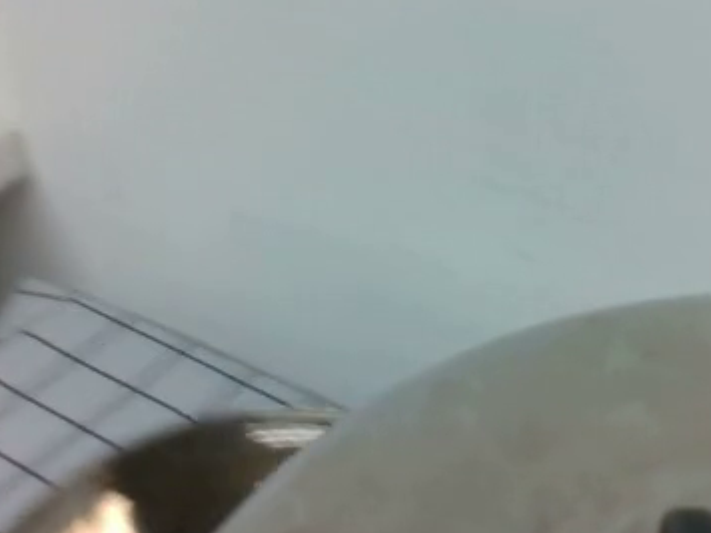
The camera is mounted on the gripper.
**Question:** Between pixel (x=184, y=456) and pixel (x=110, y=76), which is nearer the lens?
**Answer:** pixel (x=184, y=456)

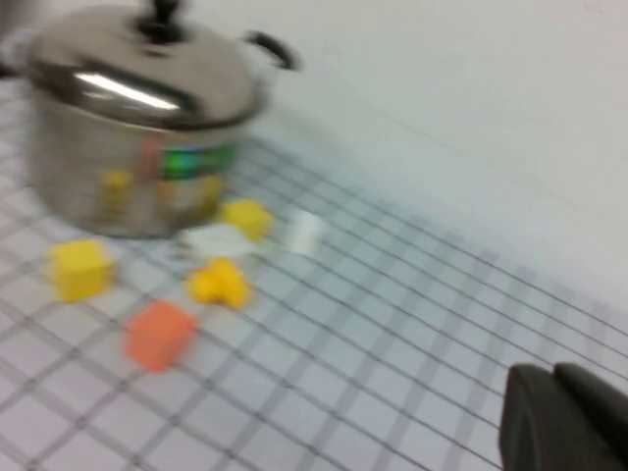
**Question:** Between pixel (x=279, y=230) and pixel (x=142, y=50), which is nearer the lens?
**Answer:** pixel (x=142, y=50)

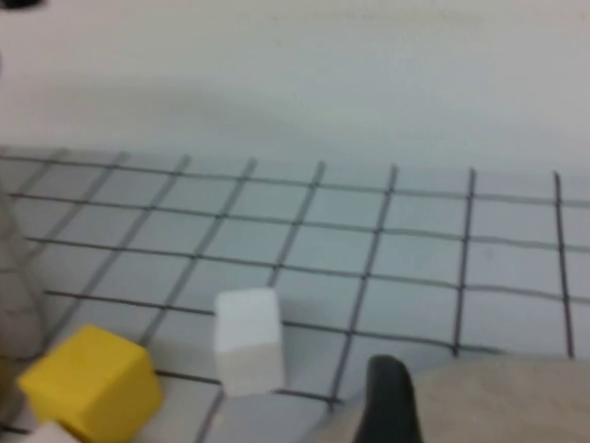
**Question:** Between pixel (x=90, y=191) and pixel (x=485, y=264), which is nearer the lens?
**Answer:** pixel (x=485, y=264)

